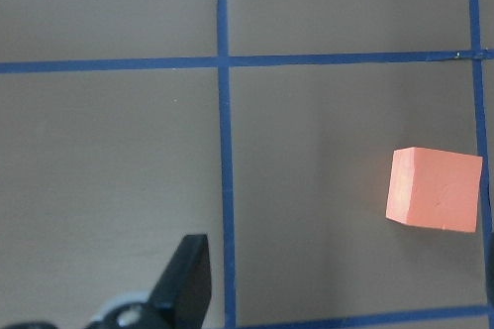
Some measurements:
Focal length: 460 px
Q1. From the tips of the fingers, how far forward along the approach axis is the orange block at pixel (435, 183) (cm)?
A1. 20.8 cm

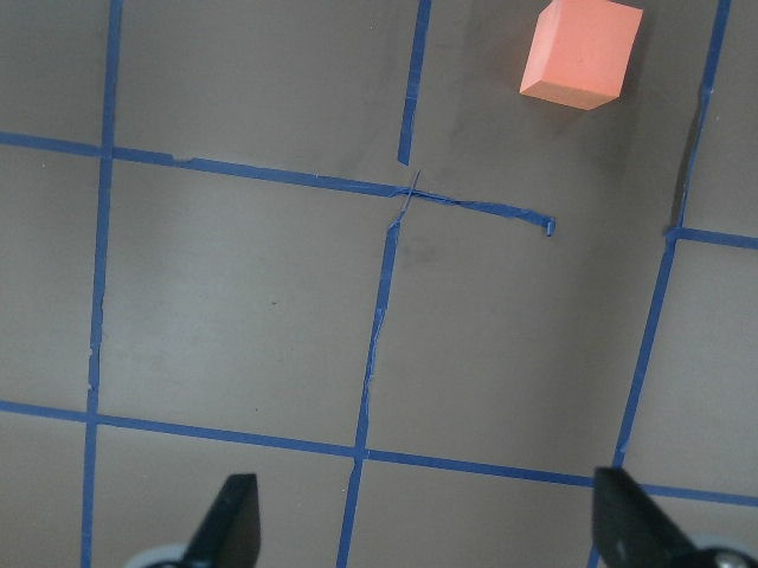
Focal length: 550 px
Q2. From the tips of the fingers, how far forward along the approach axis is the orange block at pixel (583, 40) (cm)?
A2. 24.9 cm

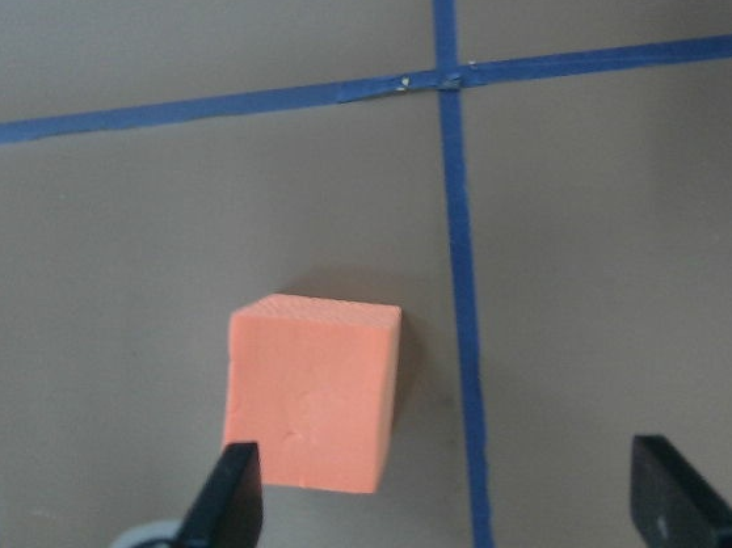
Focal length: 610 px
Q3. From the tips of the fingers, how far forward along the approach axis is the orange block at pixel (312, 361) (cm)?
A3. 5.9 cm

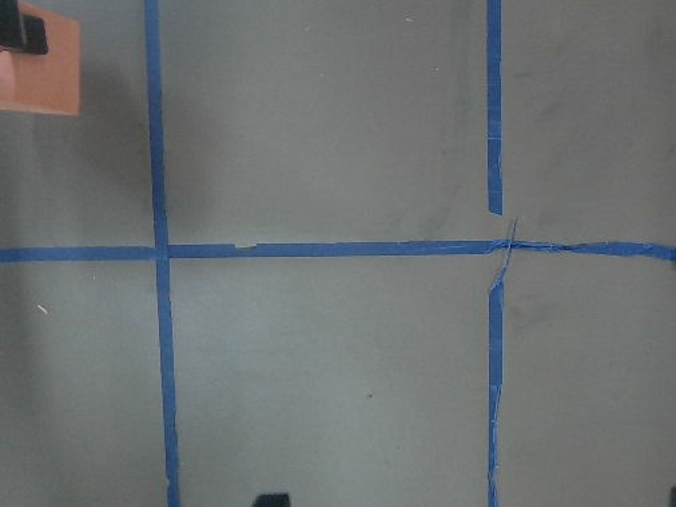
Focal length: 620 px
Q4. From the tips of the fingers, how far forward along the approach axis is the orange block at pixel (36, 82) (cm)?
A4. 22.7 cm

